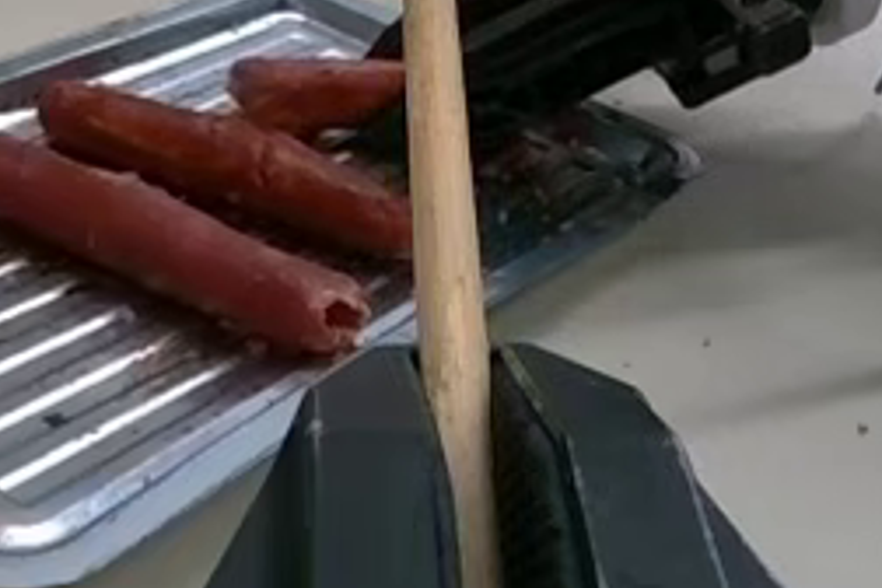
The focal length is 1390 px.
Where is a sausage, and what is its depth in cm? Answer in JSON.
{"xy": [103, 218], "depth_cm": 25.5}
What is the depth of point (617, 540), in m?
0.07
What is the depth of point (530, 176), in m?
0.31
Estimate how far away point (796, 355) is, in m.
0.27
